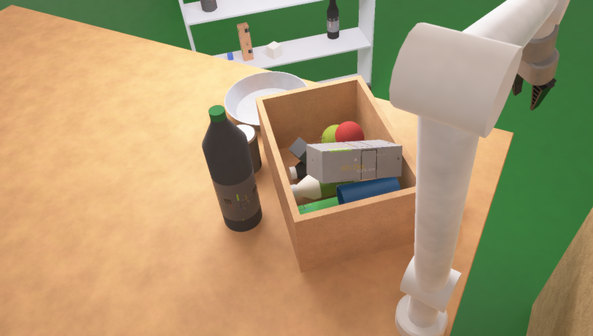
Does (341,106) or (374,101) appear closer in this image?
(374,101)

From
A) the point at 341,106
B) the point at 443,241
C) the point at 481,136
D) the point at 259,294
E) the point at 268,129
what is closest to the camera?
the point at 481,136

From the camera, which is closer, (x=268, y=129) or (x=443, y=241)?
(x=443, y=241)

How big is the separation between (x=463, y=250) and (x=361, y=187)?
0.267m

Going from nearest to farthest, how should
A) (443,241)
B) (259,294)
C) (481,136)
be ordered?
(481,136) → (443,241) → (259,294)

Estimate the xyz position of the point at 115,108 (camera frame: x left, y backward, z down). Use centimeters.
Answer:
(53.6, -137.6, -17.5)

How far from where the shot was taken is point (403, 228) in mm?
929

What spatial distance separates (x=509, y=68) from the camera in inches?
12.47

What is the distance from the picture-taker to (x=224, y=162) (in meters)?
0.871

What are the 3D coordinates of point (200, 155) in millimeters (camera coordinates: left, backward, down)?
(251, -1211, -32)

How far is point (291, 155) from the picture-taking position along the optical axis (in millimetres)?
1184

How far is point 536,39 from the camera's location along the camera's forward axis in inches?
30.54

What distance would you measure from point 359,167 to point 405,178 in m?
0.113

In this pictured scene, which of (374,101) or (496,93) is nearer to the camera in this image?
(496,93)

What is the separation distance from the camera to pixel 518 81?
962mm

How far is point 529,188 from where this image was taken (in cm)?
198.5

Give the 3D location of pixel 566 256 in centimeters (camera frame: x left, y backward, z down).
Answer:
(-78.4, -134.7, 25.7)

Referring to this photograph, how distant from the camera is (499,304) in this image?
1638 mm

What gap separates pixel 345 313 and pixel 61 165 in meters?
0.840

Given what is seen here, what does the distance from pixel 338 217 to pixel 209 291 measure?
1.015 feet

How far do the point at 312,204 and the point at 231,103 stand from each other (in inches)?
18.91

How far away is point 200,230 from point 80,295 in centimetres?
27.3

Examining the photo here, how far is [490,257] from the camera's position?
1770 mm
